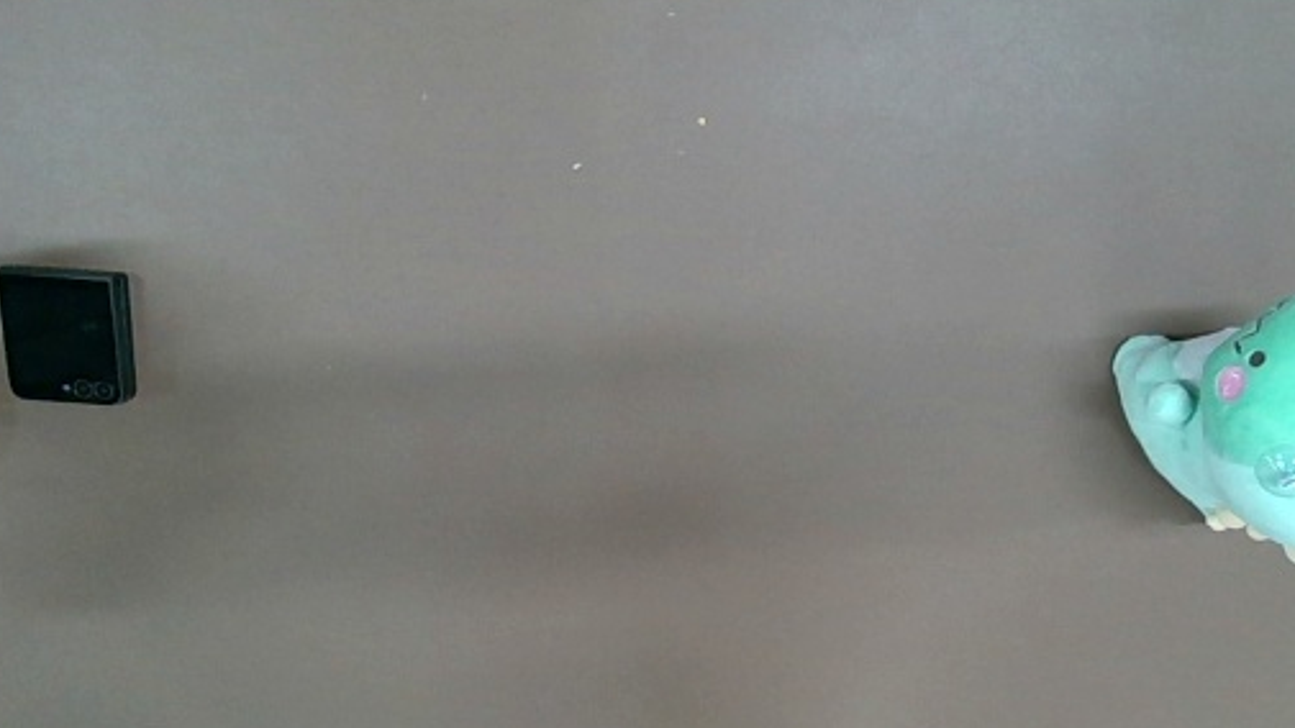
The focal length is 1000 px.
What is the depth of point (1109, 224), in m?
0.598
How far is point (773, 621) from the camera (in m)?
0.666
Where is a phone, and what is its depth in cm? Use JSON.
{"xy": [65, 334], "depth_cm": 61.0}
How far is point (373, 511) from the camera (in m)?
0.653
